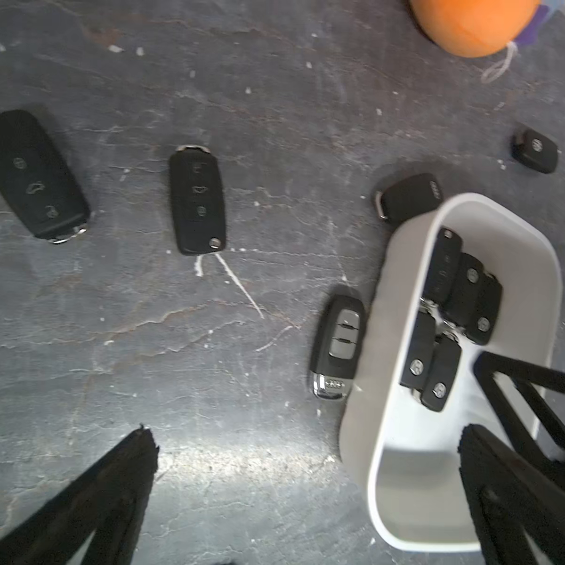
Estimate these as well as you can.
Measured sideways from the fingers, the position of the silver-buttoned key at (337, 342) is 2.4 centimeters right.
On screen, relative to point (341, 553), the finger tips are higher.
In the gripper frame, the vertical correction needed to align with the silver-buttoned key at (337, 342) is 7.4 centimeters down.
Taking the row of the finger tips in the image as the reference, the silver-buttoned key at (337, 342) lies above it.
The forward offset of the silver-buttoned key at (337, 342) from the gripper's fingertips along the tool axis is 13.9 centimeters.
